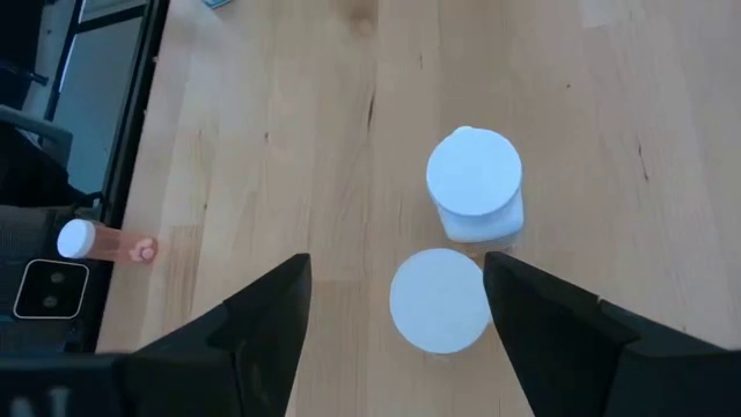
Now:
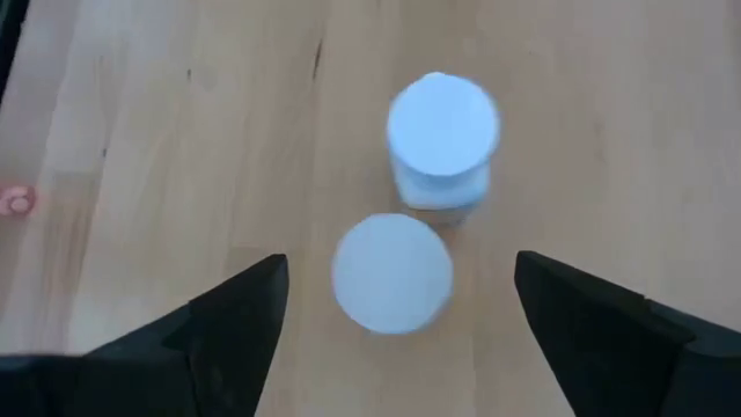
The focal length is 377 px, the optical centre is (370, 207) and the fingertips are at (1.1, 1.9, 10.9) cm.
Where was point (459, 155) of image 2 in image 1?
[489, 196]
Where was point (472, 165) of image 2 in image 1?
[501, 204]
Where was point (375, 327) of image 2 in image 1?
[427, 348]
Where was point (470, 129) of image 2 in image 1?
[497, 173]
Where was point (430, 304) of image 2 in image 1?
[473, 327]
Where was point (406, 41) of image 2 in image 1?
[448, 89]
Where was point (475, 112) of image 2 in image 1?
[500, 160]
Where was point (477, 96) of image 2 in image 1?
[503, 145]
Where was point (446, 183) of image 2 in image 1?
[480, 220]
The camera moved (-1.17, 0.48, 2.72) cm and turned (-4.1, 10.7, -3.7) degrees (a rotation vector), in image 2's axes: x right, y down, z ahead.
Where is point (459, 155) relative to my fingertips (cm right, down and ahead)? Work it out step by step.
Match in image 1: (489, 196)
Lens distortion: small
Without the rotation = (489, 196) rotated by (4.1, -10.7, 3.7) degrees = (417, 175)
Disparity in x = 417 - 459 = -42 px
Pixels from centre = 417 - 370 = 47 px
Depth = (focal length × move right - pixels from centre × move ahead) / disparity = (377 × (-1.17) - 47 × 2.72) / (-42) = (-441.09 - 127.84) / (-42) = -568.93 / (-42) = 13.5 cm
Right of the camera = (x - centre x) × depth / focal length = (459 - 370) × 13.5 / 377 = 3.2 cm
Down from the camera = (y - centre y) × depth / focal length = (155 - 207) × 13.5 / 377 = -1.9 cm
Offset = (right, down, depth) - fingertips = (3.2, -1.9, 13.5) - (1.1, 1.9, 10.9) = (2.1, -3.8, 2.6) cm
Between the fingers? no
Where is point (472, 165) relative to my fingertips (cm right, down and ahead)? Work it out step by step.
Match in image 1: (501, 204)
Lens distortion: small
Without the rotation = (501, 204) rotated by (4.1, -10.7, 3.7) degrees = (427, 184)
Disparity in x = 427 - 472 = -45 px
Pixels from centre = 427 - 370 = 57 px
Depth = (focal length × move right - pixels from centre × move ahead) / disparity = (377 × (-1.17) - 57 × 2.72) / (-45) = (-441.09 - 155.04) / (-45) = -596.13 / (-45) = 13.2 cm
Right of the camera = (x - centre x) × depth / focal length = (472 - 370) × 13.2 / 377 = 3.6 cm
Down from the camera = (y - centre y) × depth / focal length = (165 - 207) × 13.2 / 377 = -1.5 cm
Offset = (right, down, depth) - fingertips = (3.6, -1.5, 13.2) - (1.1, 1.9, 10.9) = (2.5, -3.4, 2.3) cm
Between the fingers? no
